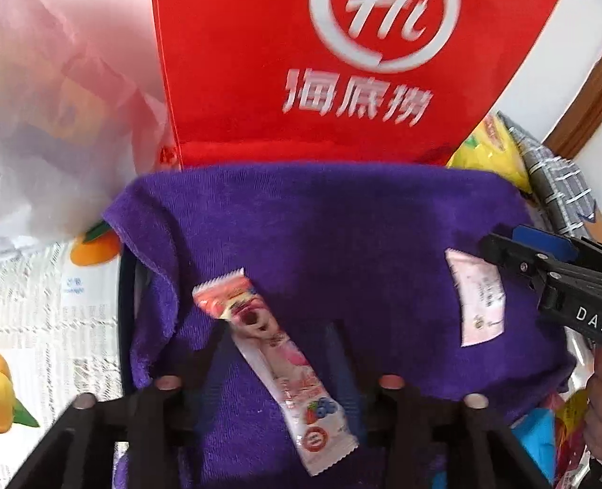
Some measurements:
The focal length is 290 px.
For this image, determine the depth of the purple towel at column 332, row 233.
20.6 cm.

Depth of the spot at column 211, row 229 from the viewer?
18.5 cm.

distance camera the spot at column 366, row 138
18.7 cm.

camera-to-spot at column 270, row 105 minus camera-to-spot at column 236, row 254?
-3.2 cm.

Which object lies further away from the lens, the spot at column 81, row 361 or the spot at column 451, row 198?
The spot at column 451, row 198.

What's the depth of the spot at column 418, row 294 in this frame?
19.8 cm.

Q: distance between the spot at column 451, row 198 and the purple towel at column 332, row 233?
12.7 cm.

